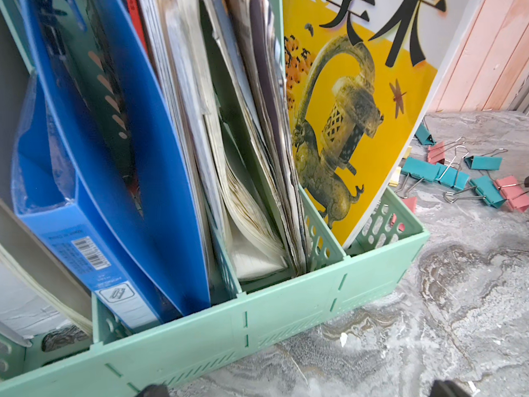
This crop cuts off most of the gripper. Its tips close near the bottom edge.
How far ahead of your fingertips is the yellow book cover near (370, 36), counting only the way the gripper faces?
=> Something like 18.7 centimetres.
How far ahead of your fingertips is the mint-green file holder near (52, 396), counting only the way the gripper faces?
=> Something like 3.6 centimetres.
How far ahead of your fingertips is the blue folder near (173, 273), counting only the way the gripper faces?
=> Something like 8.7 centimetres.
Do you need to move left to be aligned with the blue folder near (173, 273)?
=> Yes.
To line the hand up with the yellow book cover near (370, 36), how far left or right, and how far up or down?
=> About 5.4 centimetres to the right and 11.9 centimetres up.
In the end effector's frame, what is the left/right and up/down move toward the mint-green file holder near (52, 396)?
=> Jog 13.6 centimetres to the left and 5.4 centimetres down.
